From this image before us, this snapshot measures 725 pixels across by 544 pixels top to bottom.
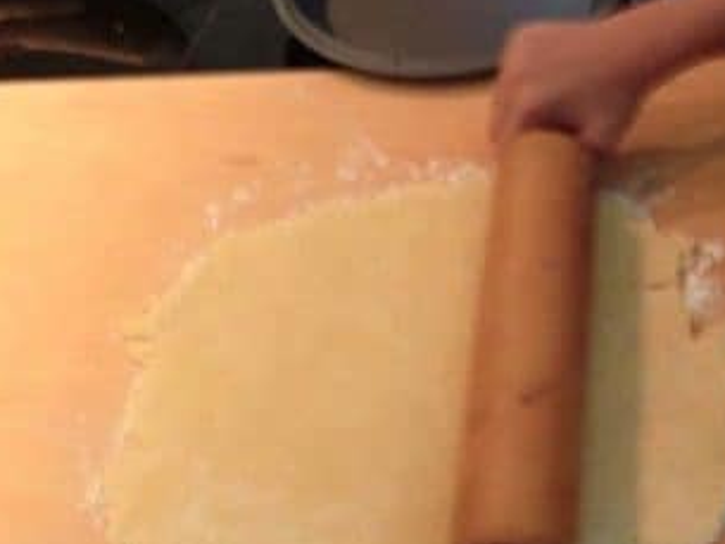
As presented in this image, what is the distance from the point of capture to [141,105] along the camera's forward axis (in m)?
1.08

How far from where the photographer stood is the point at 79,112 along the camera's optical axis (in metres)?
1.08

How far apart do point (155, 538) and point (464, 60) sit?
399mm

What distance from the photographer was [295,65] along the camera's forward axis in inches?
43.8

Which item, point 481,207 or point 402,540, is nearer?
point 402,540

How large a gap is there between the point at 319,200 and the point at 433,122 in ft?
0.32

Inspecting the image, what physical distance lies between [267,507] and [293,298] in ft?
0.49

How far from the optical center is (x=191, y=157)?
1.04 meters

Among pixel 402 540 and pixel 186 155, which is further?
pixel 186 155

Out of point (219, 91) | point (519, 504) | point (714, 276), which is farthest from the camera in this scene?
point (219, 91)

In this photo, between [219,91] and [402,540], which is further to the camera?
[219,91]

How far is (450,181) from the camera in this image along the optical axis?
985mm

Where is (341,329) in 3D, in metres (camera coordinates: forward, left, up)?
(0.91, 0.01, -0.03)

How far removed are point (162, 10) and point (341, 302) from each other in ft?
1.18

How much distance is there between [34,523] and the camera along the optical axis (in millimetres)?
842

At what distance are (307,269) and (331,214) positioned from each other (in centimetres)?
5

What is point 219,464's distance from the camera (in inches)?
33.4

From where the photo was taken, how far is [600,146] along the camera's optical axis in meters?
0.96

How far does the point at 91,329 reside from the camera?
3.08 ft

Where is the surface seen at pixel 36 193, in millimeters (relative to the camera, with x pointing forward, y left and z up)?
(1034, 204, 50)

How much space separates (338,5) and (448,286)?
310 millimetres

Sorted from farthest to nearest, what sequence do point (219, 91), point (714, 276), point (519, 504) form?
point (219, 91)
point (714, 276)
point (519, 504)

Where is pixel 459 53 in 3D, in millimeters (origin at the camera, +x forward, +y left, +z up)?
(1089, -67, 150)
